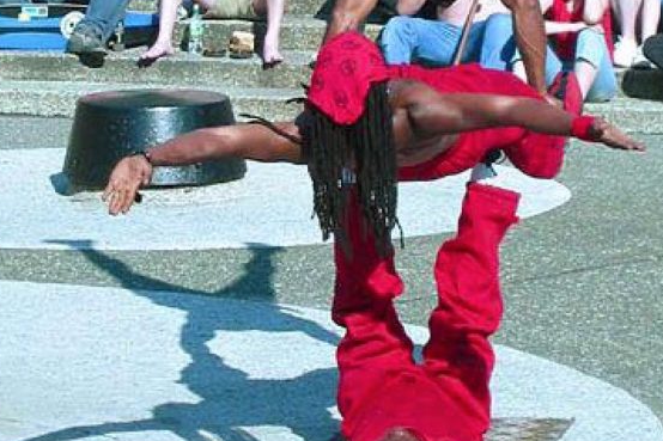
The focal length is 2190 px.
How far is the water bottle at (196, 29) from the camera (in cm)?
1268.8
